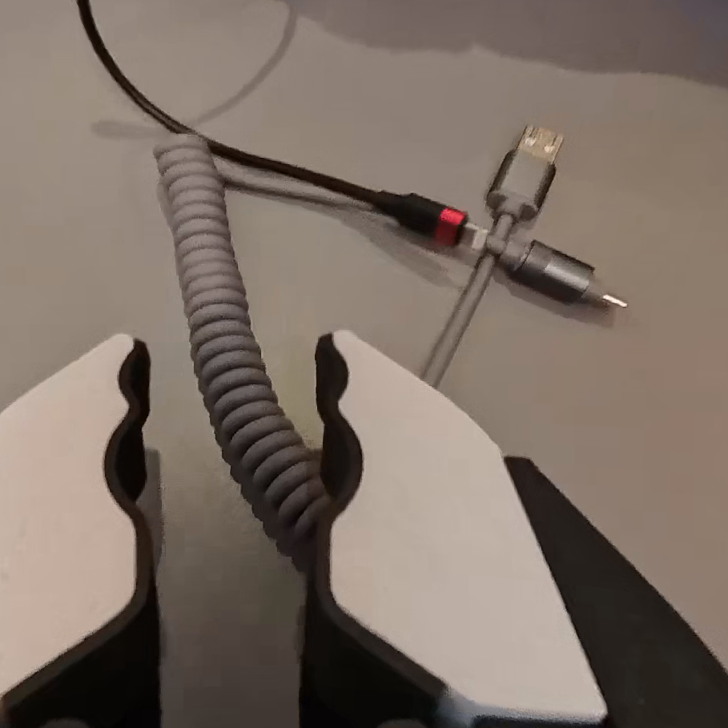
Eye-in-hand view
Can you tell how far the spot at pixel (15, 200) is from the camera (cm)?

I'd say 18.4 cm.

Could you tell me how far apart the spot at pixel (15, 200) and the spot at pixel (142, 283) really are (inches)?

They're about 2.0 in apart.

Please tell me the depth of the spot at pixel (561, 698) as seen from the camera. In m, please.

About 0.066 m from the camera.

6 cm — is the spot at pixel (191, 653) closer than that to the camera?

no

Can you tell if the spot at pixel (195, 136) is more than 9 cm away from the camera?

yes

